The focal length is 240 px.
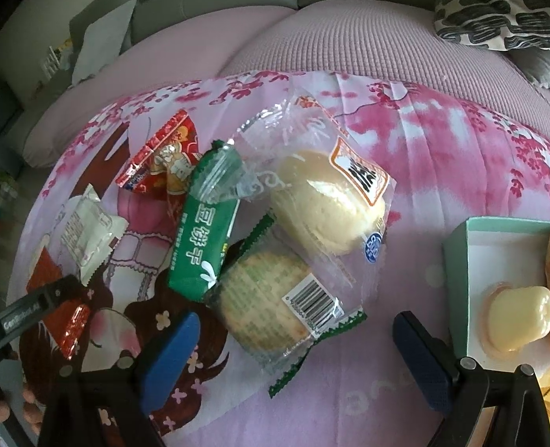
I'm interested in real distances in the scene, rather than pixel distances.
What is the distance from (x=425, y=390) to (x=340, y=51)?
1.114ft

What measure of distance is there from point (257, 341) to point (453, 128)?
0.21 m

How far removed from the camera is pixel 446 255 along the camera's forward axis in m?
0.11

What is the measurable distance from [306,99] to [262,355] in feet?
0.40

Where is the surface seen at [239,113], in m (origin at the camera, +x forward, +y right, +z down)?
(0.206, -0.034, -0.102)

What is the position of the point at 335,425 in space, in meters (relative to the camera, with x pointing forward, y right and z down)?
(0.088, 0.029, 0.102)

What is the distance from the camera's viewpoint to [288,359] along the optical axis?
101 mm

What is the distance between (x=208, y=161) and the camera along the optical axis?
4.12 inches

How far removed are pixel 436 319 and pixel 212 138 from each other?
8.29 inches

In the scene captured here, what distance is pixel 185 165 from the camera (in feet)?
0.46

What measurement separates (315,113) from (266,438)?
166 millimetres

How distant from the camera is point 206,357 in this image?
12.0cm

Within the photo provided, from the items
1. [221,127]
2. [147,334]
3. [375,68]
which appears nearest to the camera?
[147,334]

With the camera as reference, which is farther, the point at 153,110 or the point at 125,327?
the point at 153,110

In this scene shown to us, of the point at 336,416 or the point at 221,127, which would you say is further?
the point at 221,127

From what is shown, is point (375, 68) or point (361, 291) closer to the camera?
point (361, 291)

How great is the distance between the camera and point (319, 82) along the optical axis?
0.21m

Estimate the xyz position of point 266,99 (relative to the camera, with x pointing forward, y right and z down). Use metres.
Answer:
(0.207, -0.010, -0.117)

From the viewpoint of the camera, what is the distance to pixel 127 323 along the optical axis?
138 mm

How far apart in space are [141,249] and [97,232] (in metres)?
0.04

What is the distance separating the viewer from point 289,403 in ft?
0.33

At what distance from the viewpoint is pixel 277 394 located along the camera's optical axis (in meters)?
0.10

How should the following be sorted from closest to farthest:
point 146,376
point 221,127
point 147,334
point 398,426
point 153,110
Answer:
point 146,376 < point 398,426 < point 147,334 < point 221,127 < point 153,110
